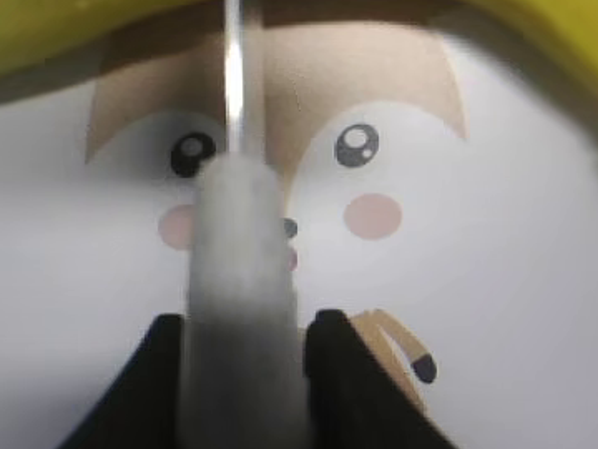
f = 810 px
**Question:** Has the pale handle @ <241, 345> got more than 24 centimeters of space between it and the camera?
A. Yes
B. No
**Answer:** B

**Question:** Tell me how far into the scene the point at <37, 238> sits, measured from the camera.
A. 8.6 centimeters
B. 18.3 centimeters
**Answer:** B

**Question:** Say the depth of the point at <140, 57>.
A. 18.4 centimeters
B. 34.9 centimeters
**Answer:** A

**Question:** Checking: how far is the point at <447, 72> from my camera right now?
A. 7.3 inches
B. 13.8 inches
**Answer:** A

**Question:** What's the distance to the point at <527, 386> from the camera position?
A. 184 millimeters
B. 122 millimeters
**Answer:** A

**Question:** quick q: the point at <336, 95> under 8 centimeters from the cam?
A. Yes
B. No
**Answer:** B

